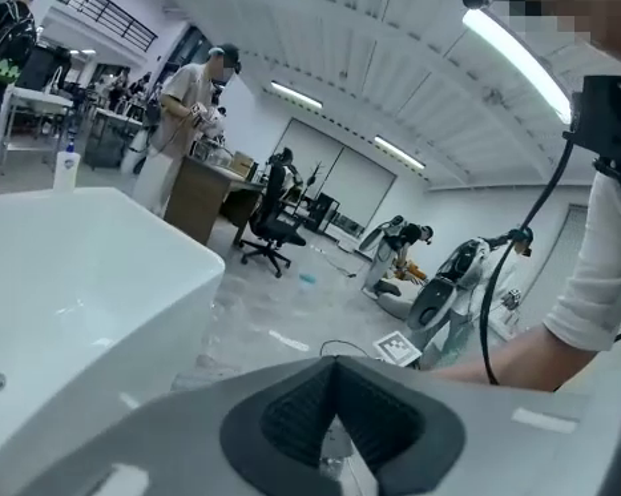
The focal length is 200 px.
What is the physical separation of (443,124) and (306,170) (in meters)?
3.301

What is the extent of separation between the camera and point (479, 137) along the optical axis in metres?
2.160

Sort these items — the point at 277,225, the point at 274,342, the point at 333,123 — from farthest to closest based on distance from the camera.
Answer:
the point at 333,123, the point at 277,225, the point at 274,342

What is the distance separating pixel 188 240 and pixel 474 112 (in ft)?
10.690

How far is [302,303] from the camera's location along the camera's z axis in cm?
186.1

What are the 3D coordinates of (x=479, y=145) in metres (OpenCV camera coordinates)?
(2.565, -1.658, 2.306)

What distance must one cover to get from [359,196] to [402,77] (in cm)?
296.0

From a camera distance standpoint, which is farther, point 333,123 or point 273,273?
point 333,123

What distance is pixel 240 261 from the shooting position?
6.711 ft

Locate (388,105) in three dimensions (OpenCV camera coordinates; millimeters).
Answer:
(1290, -2505, 2927)

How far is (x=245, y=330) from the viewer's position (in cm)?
122.9

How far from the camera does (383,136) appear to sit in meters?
3.973

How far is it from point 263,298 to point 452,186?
459.3 cm

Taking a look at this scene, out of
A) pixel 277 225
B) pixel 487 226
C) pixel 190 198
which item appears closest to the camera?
pixel 190 198

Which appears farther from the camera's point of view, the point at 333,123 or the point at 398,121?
the point at 333,123

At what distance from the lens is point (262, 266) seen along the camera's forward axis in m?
2.192

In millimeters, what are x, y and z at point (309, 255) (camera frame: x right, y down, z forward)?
(-26, 134, 3392)

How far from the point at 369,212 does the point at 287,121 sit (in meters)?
3.125

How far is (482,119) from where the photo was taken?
5.919 feet

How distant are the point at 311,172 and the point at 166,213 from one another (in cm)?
398.2

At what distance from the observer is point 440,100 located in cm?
204.8

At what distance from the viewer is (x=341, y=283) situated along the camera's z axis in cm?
286.5
